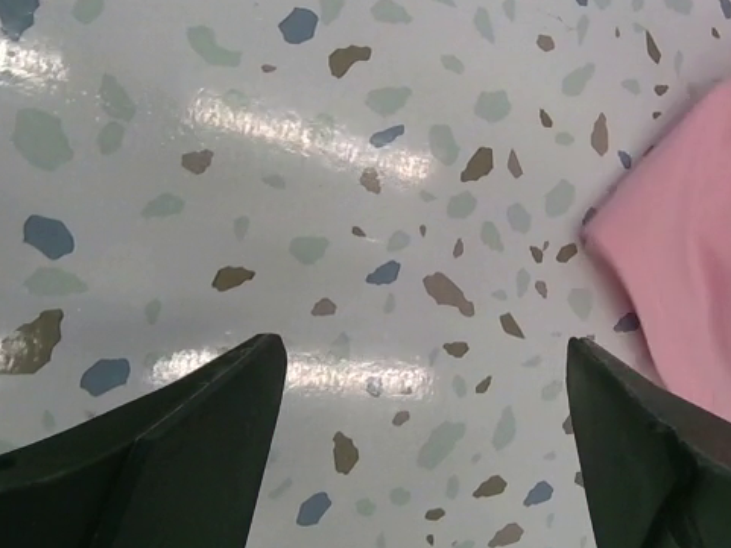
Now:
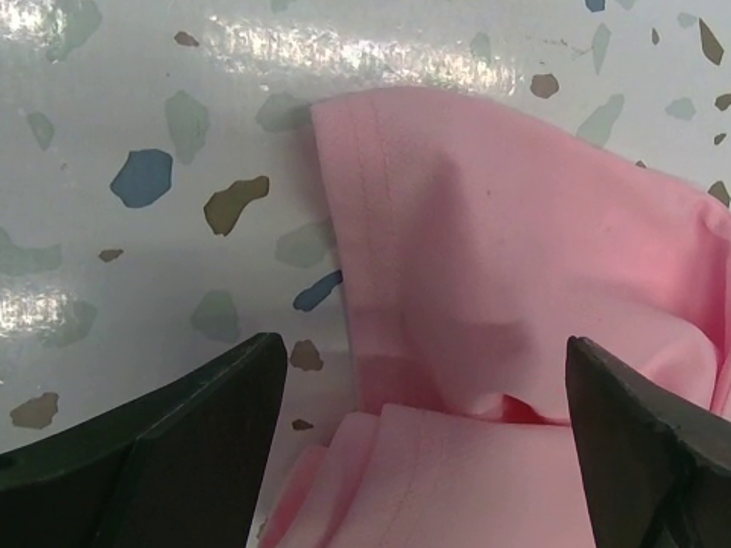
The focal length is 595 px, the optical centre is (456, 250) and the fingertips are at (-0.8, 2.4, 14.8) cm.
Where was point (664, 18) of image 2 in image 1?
[624, 23]
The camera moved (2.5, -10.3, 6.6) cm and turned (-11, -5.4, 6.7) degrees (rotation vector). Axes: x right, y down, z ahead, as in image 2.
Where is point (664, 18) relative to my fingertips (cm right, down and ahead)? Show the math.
Same point in image 1: (624, 23)
Lens distortion: small
With the camera's turn undone = (624, 23) rotated by (11, 5.4, -6.7) degrees = (669, -155)
Parallax in y = -155 - 18 = -173 px
Pixels from centre = -155 - 250 = -405 px
Depth = (focal length × move down - pixels from centre × move ahead) / parallax = (595 × (-10.3) - (-405) × 6.6) / (-173) = (-6128.5 - (-2673)) / (-173) = -3455.5 / (-173) = 20.0 cm
Right of the camera = (x - centre x) × depth / focal length = (664 - 456) × 20.0 / 595 = 7.0 cm
Down from the camera = (y - centre y) × depth / focal length = (18 - 250) × 20.0 / 595 = -7.8 cm
From the fingertips = (right, down, depth) - fingertips = (7.0, -7.8, 20.0) - (-0.8, 2.4, 14.8) = (7.8, -10.2, 5.2) cm
Between the fingers? no
